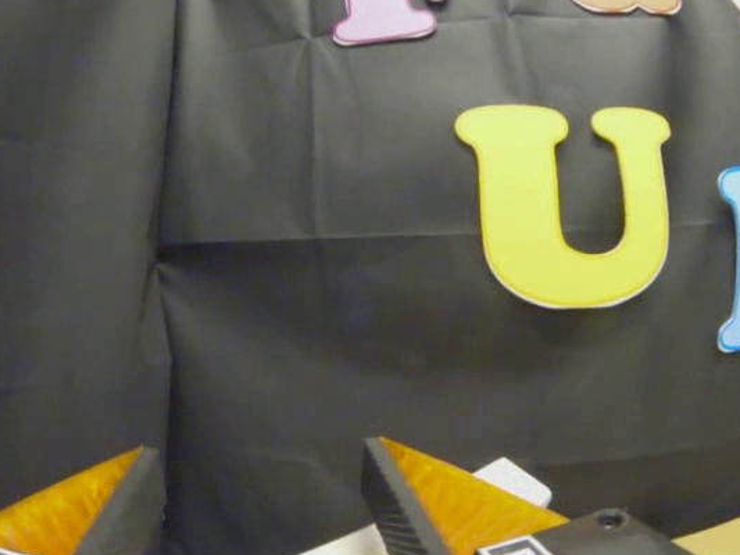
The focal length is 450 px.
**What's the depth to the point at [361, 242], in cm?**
71.7

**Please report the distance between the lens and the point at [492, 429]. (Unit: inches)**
25.8

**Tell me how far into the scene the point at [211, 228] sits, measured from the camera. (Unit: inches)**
30.7

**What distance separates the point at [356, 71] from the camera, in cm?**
74.1

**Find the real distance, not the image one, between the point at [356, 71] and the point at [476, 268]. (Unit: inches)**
17.8

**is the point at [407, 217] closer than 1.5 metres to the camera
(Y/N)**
Y

